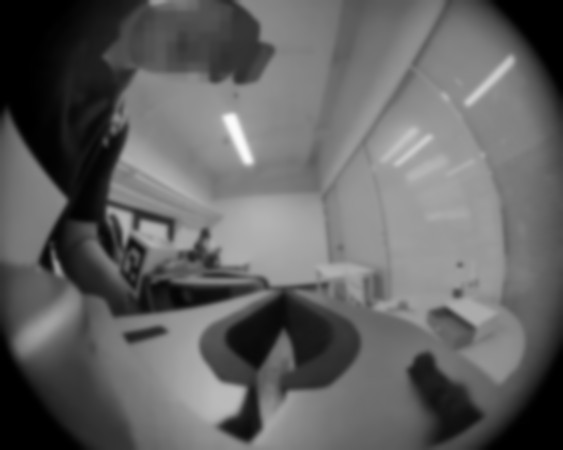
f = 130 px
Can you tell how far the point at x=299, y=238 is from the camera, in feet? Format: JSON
{"result_ft": 11.2}
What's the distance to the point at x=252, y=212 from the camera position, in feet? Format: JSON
{"result_ft": 11.6}
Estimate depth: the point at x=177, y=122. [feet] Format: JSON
{"result_ft": 5.7}
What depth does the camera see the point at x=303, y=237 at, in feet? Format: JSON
{"result_ft": 11.1}
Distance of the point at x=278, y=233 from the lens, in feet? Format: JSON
{"result_ft": 11.3}
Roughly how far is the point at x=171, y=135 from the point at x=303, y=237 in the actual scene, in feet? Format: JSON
{"result_ft": 12.3}
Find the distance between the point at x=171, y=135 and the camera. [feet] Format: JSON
{"result_ft": 6.2}
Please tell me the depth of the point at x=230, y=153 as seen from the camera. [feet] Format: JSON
{"result_ft": 9.4}
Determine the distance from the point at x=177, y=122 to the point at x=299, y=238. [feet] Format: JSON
{"result_ft": 12.2}
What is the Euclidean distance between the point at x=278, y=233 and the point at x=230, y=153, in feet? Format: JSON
{"result_ft": 7.7}
